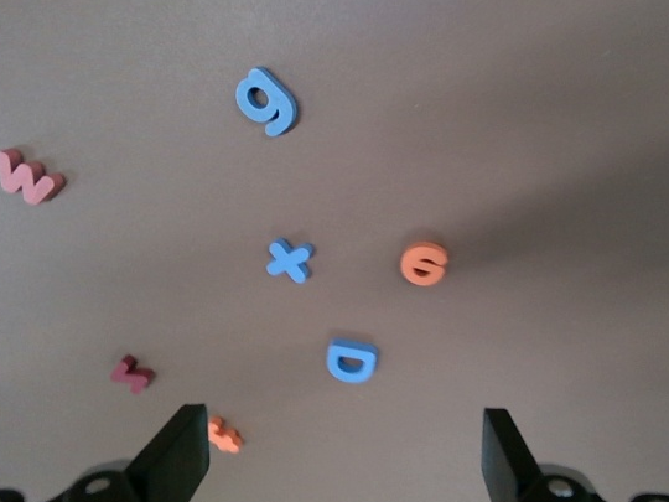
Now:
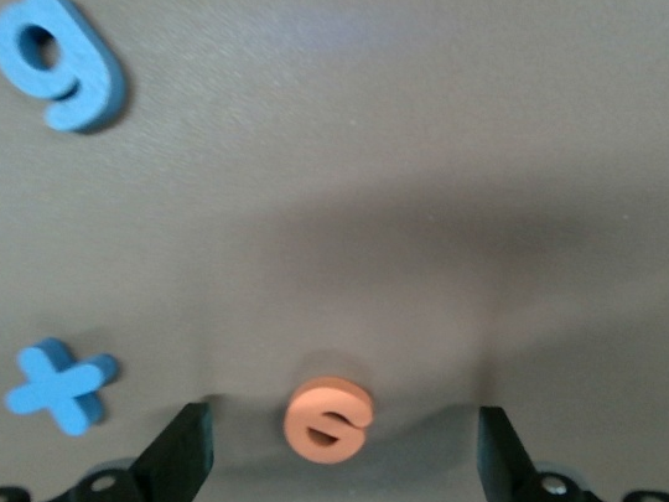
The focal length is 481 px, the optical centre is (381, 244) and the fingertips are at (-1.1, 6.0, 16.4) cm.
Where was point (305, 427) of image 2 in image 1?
[411, 267]
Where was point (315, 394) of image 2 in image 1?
[415, 250]
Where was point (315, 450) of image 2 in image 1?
[417, 278]
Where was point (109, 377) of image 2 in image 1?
[311, 253]
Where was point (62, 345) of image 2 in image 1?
[285, 240]
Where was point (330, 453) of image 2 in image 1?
[425, 279]
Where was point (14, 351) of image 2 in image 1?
[266, 245]
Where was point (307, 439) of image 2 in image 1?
[413, 273]
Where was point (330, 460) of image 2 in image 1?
[426, 283]
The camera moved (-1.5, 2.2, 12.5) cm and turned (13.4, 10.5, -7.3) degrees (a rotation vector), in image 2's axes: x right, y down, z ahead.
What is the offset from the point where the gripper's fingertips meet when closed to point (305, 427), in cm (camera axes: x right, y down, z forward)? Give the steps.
Match in image 1: (411, 267)
Lens distortion: small
Corrected for the turn = (411, 267) rotated by (-13.4, -10.5, 7.3) degrees = (311, 382)
Disparity in y = 382 − 427 = -45 px
Pixels from centre = 382 − 244 = 138 px
Depth = (focal length × move down − pixels from centre × move ahead) ÷ disparity = (481 × 2.2 − 138 × 12.5) ÷ (-45) = (1058.2 − 1725) ÷ (-45) = -666.8 ÷ (-45) = 14.8 cm
Right of the camera = (x − centre x) × depth ÷ focal length = (305 − 381) × 14.8 ÷ 481 = -2.3 cm
Down from the camera = (y − centre y) × depth ÷ focal length = (427 − 244) × 14.8 ÷ 481 = 5.6 cm
From the fingertips = (right, down, depth) − fingertips = (-2.3, 5.6, 14.8) − (-1.1, 6.0, 16.4) = (-1.2, -0.4, -1.6) cm
Between the fingers? yes
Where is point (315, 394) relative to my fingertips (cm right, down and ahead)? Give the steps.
Match in image 1: (415, 250)
Lens distortion: small
Corrected for the turn = (415, 250) rotated by (-13.4, -10.5, 7.3) degrees = (318, 364)
Disparity in y = 364 − 394 = -30 px
Pixels from centre = 364 − 244 = 120 px
Depth = (focal length × move down − pixels from centre × move ahead) ÷ disparity = (481 × 2.2 − 120 × 12.5) ÷ (-30) = (1058.2 − 1500) ÷ (-30) = -441.8 ÷ (-30) = 14.7 cm
Right of the camera = (x − centre x) × depth ÷ focal length = (315 − 381) × 14.7 ÷ 481 = -2.0 cm
Down from the camera = (y − centre y) × depth ÷ focal length = (394 − 244) × 14.7 ÷ 481 = 4.6 cm
From the fingertips = (right, down, depth) − fingertips = (-2.0, 4.6, 14.7) − (-1.1, 6.0, 16.4) = (-0.9, -1.4, -1.7) cm
Between the fingers? maybe
